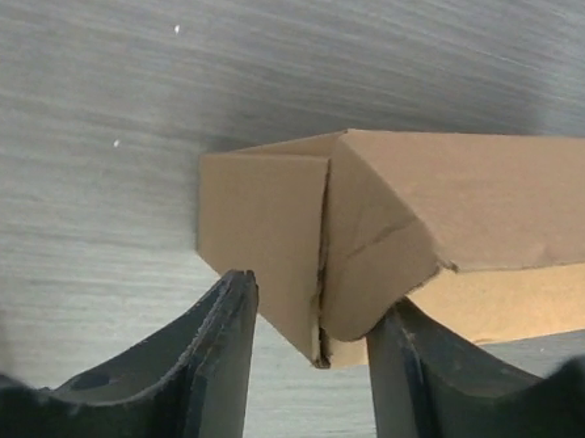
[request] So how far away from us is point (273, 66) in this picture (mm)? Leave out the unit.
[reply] 316
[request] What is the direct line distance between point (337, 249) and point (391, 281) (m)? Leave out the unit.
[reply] 0.027
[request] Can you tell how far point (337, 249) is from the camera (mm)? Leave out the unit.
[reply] 143
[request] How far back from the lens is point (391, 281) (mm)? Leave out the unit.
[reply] 118
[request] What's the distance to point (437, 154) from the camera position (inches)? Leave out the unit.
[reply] 5.9
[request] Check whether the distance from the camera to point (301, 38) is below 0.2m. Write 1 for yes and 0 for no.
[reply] 0
